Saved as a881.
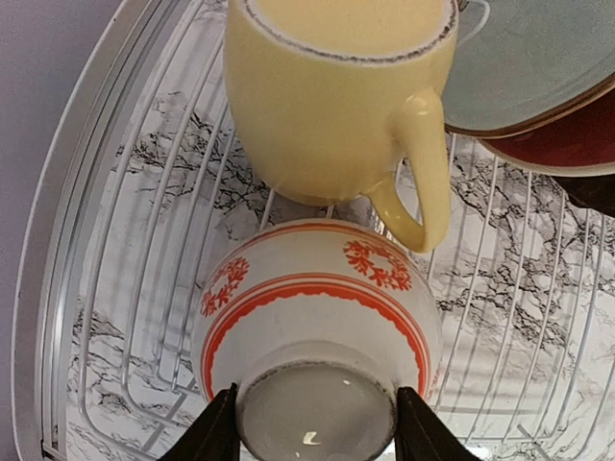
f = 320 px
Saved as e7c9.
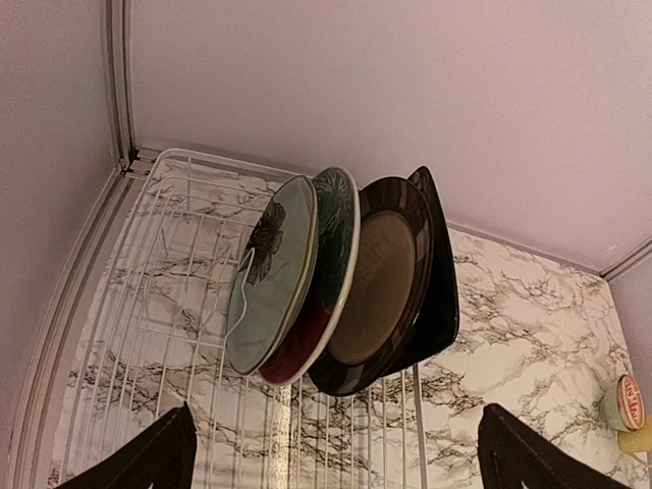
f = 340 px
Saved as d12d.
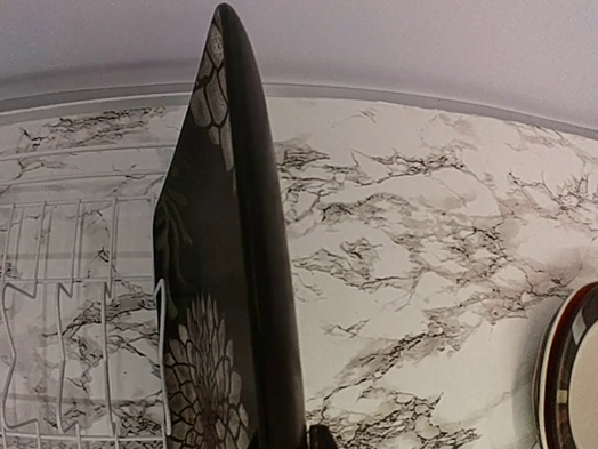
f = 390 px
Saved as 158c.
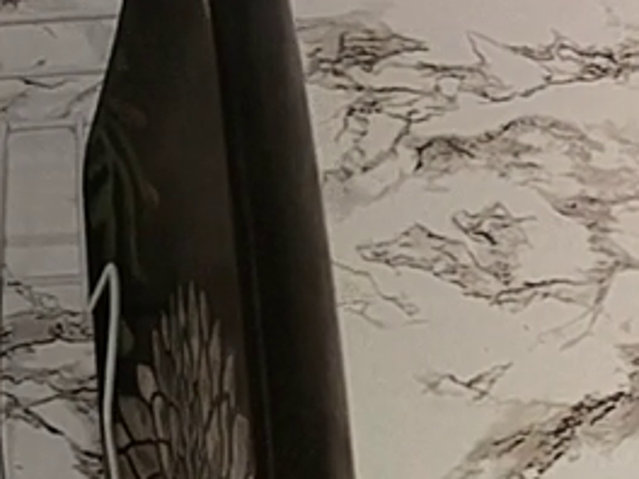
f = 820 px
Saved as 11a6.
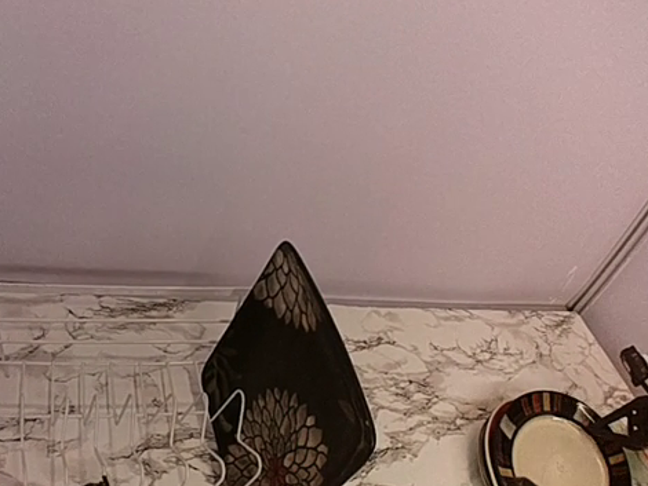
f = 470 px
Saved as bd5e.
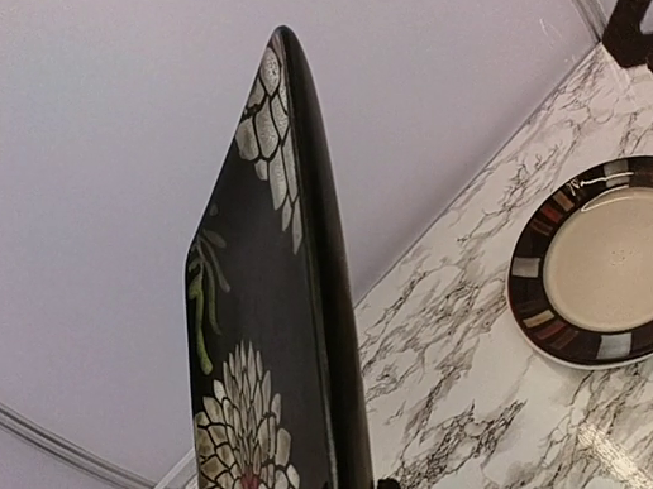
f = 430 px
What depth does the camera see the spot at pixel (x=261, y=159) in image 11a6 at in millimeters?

about 497 mm

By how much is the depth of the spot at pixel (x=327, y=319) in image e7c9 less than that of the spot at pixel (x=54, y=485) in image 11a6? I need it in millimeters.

93 mm

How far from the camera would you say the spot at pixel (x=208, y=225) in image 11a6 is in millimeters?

about 532 mm

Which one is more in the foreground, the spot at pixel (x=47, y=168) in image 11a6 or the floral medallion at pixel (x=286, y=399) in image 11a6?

the floral medallion at pixel (x=286, y=399) in image 11a6

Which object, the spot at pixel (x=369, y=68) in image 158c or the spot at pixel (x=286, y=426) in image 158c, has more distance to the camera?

the spot at pixel (x=369, y=68) in image 158c

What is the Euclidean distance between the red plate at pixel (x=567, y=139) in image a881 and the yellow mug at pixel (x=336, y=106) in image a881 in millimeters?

about 90 mm

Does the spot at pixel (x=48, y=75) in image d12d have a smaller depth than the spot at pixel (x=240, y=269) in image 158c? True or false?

false

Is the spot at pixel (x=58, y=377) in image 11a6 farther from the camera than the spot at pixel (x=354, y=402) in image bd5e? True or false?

true

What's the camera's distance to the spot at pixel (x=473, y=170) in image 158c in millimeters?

about 336 mm

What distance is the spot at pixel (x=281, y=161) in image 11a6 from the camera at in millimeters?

about 508 mm

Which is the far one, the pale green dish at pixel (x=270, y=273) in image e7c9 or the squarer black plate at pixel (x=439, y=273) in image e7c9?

the pale green dish

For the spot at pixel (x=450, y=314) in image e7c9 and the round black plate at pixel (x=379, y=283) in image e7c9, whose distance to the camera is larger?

the round black plate at pixel (x=379, y=283) in image e7c9

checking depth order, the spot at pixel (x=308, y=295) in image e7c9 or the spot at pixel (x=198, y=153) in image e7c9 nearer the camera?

the spot at pixel (x=308, y=295) in image e7c9

